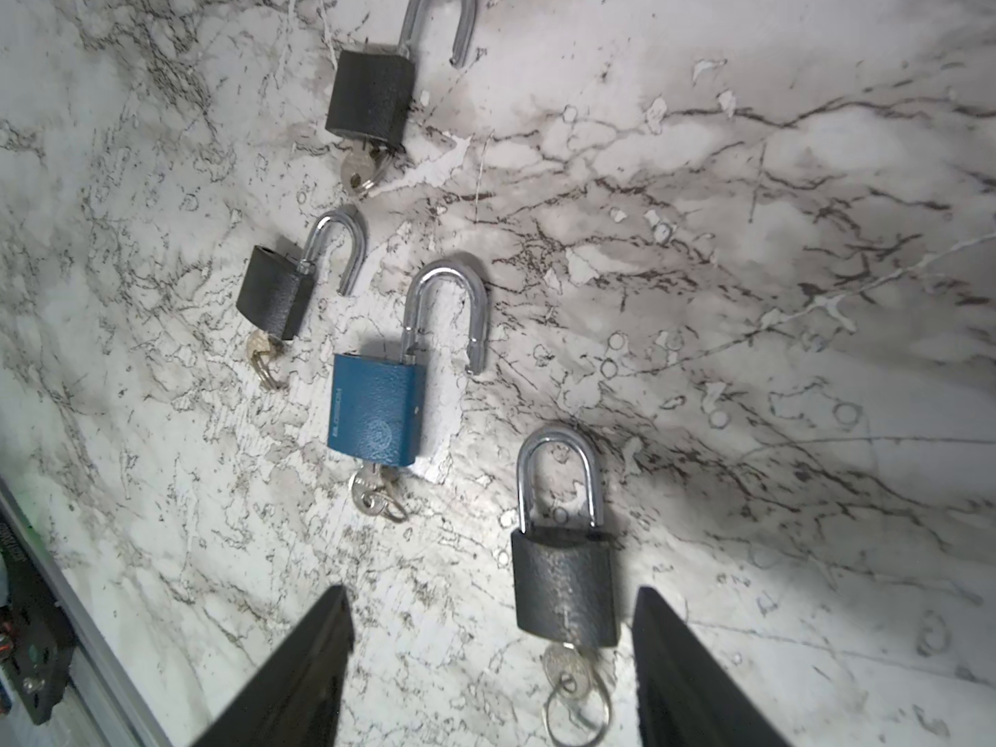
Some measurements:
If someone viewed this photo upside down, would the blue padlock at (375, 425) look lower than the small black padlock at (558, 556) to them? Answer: yes
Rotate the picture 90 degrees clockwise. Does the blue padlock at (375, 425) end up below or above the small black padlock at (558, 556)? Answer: above
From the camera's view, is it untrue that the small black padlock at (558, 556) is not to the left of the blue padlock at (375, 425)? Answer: no
